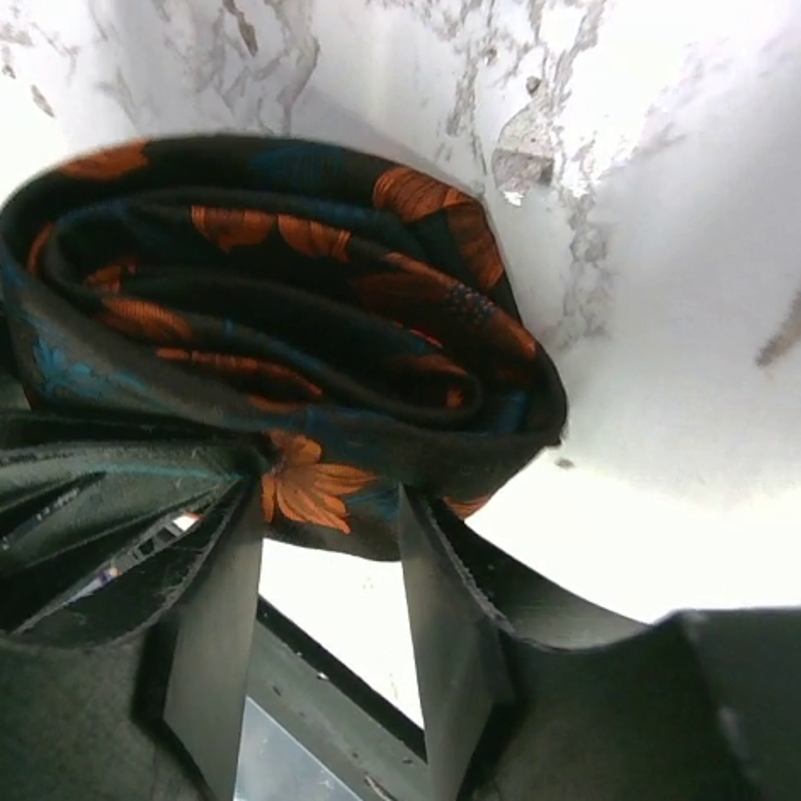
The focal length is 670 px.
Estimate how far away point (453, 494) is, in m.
0.13
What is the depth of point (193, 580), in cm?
8.8
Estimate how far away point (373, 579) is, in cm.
23.9
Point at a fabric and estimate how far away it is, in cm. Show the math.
Pixel: (295, 296)
Edges: (222, 433), (370, 157)
Apparent span = sqrt((370 - 222)**2 + (433 - 157)**2) = 313 px
Actual span ~ 6.1 cm
Distance from the camera = focal length * actual span / apparent span = 670 * 6.1 / 313 = 13.1 cm
